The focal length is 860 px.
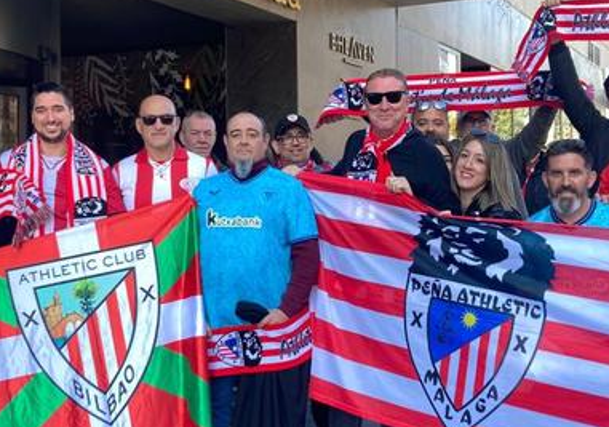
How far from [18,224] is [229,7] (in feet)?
13.7

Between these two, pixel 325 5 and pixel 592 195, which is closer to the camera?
pixel 592 195

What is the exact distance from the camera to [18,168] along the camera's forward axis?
4418mm

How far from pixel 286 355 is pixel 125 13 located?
6.11m

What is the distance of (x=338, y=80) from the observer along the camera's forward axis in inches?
363

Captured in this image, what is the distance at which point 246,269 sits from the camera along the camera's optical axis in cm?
410

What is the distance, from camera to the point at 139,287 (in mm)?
4264

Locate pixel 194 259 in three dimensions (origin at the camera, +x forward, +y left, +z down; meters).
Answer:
(4.35, 0.56, 0.24)

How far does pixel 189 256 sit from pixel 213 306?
30 cm

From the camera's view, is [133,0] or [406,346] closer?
[406,346]

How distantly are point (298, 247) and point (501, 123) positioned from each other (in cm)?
1107

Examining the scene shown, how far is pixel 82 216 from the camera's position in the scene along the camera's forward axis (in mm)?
4496

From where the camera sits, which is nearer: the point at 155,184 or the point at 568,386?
the point at 568,386

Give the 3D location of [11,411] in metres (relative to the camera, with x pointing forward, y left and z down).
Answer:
(4.13, 1.41, 0.95)

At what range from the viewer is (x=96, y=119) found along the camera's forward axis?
11539 mm

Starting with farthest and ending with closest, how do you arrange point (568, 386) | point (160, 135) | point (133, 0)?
1. point (133, 0)
2. point (160, 135)
3. point (568, 386)

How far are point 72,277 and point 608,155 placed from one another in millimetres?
2892

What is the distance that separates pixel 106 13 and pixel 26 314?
5791mm

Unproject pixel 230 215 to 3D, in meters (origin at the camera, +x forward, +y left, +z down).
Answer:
(4.12, 0.35, 0.01)

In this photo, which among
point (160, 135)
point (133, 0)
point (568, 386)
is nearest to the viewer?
point (568, 386)

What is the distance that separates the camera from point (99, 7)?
29.4 ft

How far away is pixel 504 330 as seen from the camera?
3.92 meters

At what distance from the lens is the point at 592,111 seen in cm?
512
